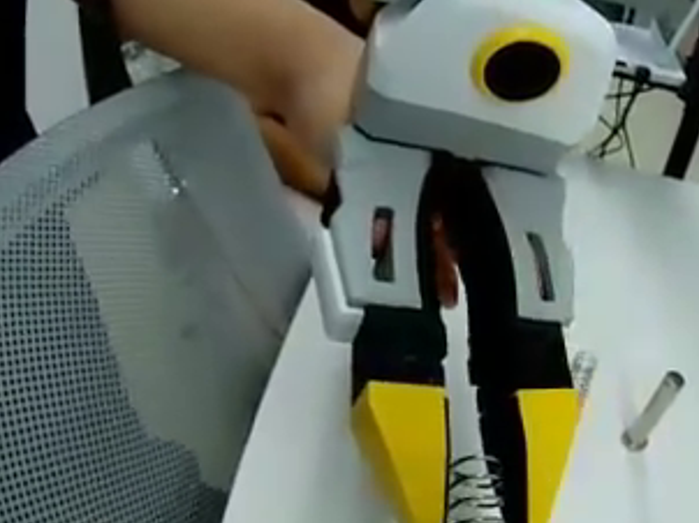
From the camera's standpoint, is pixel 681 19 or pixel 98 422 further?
pixel 681 19

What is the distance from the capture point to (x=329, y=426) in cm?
25.8

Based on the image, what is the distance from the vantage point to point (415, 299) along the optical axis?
13.6 cm

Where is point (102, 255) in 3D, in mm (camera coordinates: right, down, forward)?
(-127, -9, 231)

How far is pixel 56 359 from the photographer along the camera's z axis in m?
0.196

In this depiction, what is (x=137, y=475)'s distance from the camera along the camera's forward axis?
216 millimetres

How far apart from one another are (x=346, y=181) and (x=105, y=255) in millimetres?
150

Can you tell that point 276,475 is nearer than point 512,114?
No

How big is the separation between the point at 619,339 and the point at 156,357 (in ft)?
0.979

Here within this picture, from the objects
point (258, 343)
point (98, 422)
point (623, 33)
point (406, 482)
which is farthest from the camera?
point (623, 33)

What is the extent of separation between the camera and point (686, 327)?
0.313 meters

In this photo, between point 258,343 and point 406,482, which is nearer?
point 406,482

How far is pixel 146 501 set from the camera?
8.42 inches

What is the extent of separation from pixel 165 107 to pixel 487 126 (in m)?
0.207

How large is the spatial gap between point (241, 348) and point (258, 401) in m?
0.035

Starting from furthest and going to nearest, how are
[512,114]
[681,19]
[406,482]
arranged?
[681,19] > [512,114] > [406,482]

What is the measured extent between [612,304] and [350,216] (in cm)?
27.6

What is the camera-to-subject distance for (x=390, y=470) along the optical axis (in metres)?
0.115

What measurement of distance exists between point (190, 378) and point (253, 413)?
0.171 feet

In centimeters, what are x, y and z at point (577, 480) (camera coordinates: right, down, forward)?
(11.8, 11.3, 21.8)

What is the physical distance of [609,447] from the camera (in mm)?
232

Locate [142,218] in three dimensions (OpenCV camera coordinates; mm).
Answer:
(-115, -28, 256)

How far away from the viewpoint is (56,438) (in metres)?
0.186
